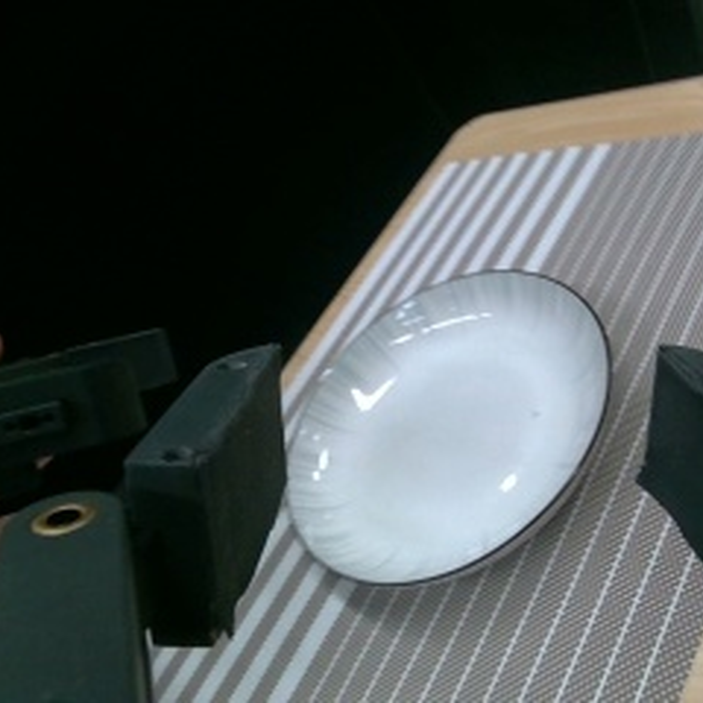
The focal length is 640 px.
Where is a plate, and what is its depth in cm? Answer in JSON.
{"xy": [449, 423], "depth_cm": 34.5}
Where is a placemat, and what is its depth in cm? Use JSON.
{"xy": [686, 227], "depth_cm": 34.0}
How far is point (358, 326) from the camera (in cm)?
45.1
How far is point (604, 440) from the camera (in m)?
0.286
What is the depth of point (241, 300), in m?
1.003
